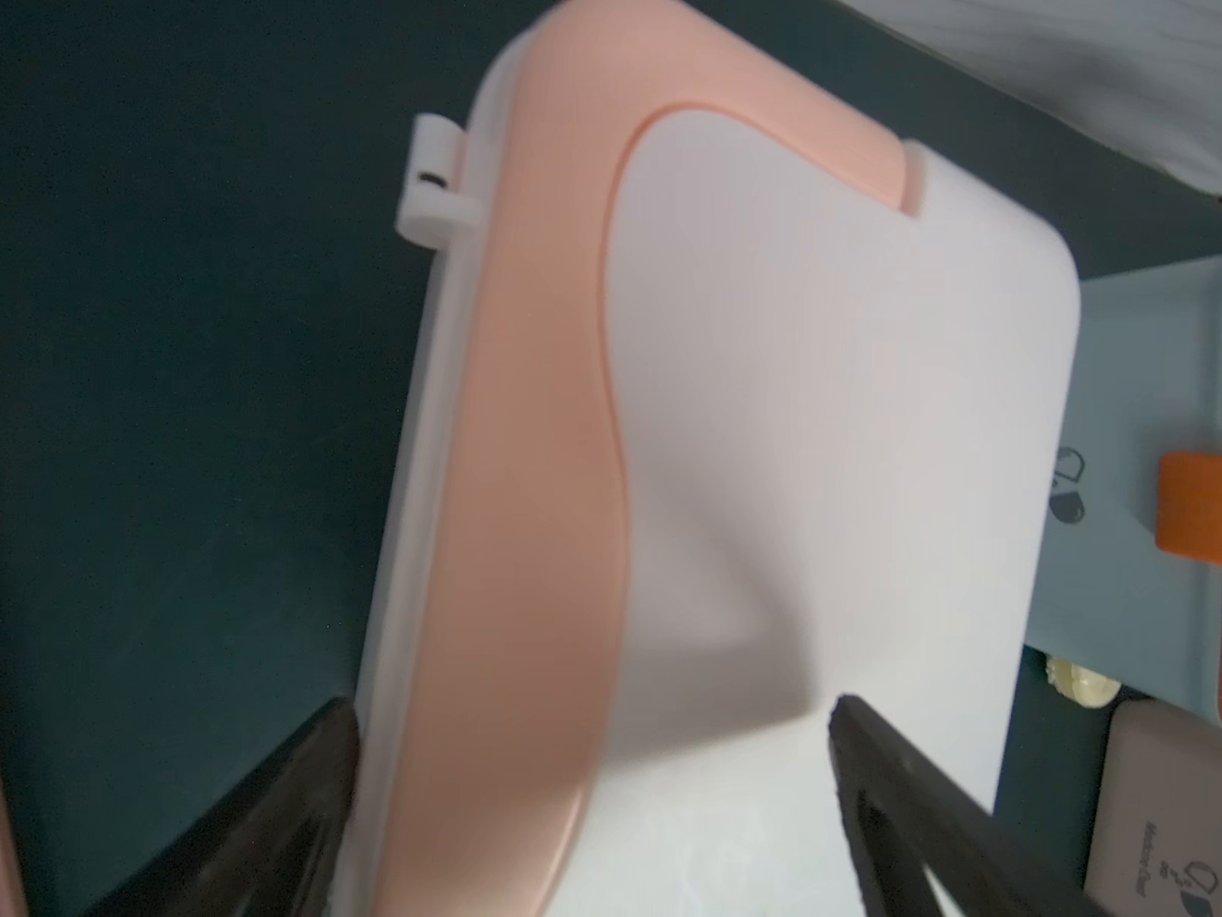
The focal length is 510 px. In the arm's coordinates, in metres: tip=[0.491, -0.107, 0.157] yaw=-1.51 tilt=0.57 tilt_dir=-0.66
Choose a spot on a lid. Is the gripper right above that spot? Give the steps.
Lid: pixel (783, 398)
Spot straight below the gripper: (596, 735)
Offset right in the image ≈ 0.034 m
Offset up in the image ≈ 0.058 m
Image right, in the arm's axes = (cos(yaw), sin(yaw)) = (cos(-1.51), sin(-1.51)) = (0.061, -0.998)
Image up, in the arm's axes = (-sin(yaw), cos(yaw)) = (0.998, 0.061)
Move = offset right × image right + offset up × image up = 0.034 × (0.061, -0.998) + 0.058 × (0.998, 0.061) = (0.060, -0.030) m
Goal = tip + move = (0.491, -0.107) + (0.060, -0.030) = (0.551, -0.137) m
Length of the move = √(0.060² + (-0.030)²) = 0.067 m
Lined up (within 0.02 m)? 0.067 ≥ 0.02, so no
